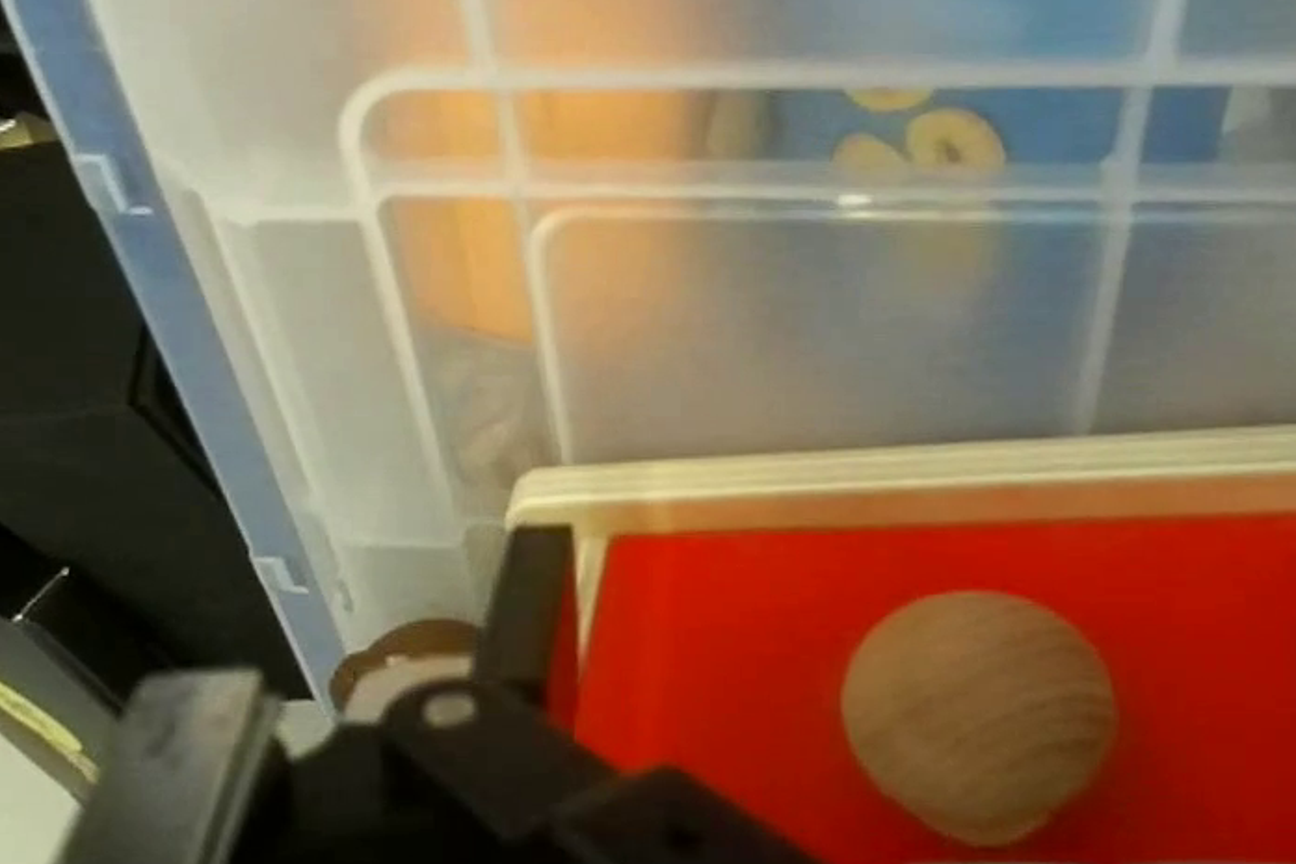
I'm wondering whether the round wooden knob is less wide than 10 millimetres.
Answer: no
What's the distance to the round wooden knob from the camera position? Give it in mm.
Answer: 189
